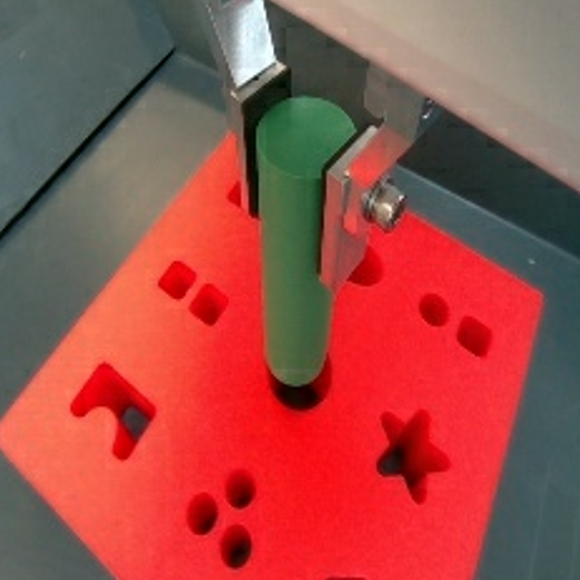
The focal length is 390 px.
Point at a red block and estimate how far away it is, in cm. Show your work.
Position in the image: (156, 430)
Endpoints: (96, 301), (480, 539)
Size in pixels = sqrt((480 - 96)^2 + (539 - 301)^2) = 452 px
True size ≈ 22.6 cm
Depth = focal length * true size / size in pixels = 390 * 22.6 / 452 = 19.5 cm
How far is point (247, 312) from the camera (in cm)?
23.1
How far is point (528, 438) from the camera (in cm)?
25.5
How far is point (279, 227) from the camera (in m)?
0.130
